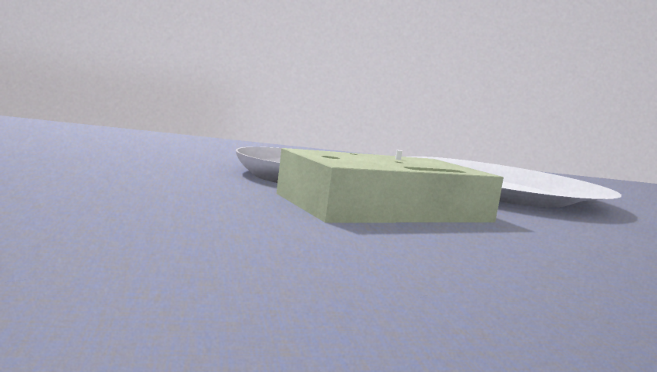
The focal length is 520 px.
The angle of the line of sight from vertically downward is 80°.
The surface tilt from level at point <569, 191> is 19°.
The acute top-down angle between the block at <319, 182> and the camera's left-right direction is 27°.
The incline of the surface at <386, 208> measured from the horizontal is 90°.
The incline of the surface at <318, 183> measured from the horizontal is 90°.
